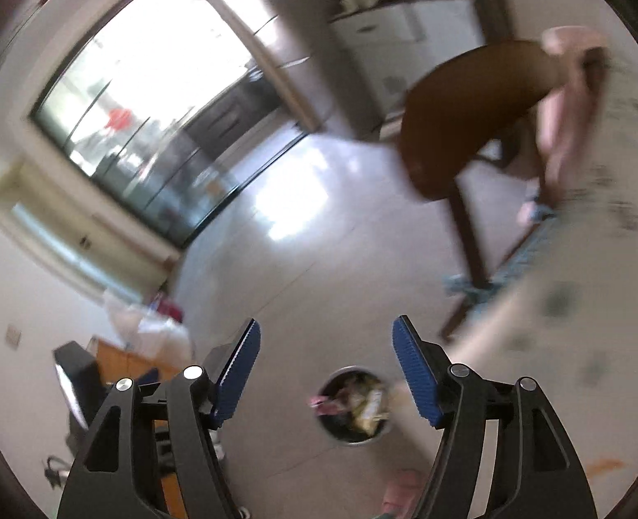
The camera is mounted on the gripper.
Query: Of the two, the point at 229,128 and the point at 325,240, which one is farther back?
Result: Looking at the point at 229,128 and the point at 325,240, the one further back is the point at 229,128.
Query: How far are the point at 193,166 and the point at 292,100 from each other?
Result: distance from the point at 193,166 to the point at 292,100 is roughly 1.03 m
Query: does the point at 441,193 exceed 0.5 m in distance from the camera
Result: No
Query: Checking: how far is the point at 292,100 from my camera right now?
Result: Along the camera's viewing axis, the point at 292,100 is 1.72 m out.
